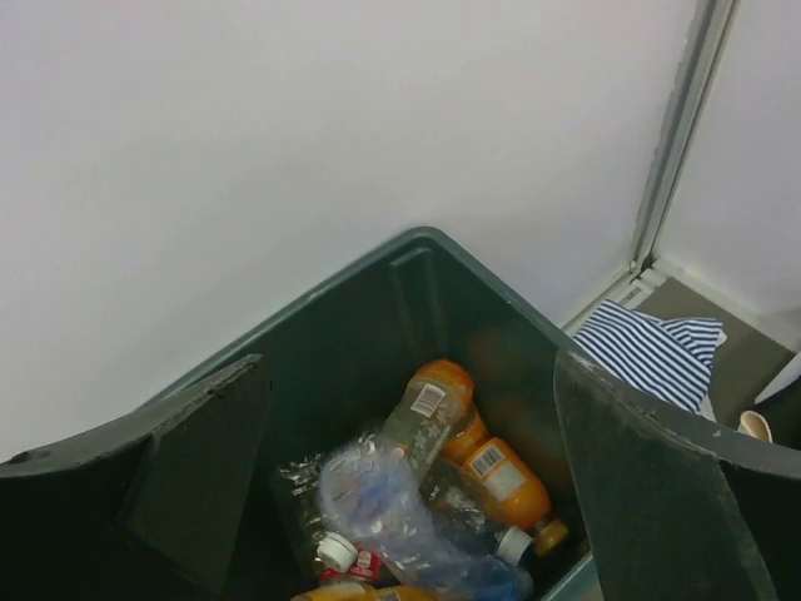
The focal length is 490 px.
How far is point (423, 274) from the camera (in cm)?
43.1
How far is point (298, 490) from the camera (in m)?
0.466
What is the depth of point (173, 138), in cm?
26.5
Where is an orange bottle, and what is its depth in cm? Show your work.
Position in the image: (518, 491)
Edges: (500, 511), (538, 478)
Size in the image = sqrt((538 - 500)^2 + (511 - 478)^2) = 50 px
Actual size ≈ 5.1 cm
Distance = focal length * actual size / size in the image = 490 * 5.1 / 50 = 50.0 cm
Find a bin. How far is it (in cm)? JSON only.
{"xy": [416, 301], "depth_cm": 45.2}
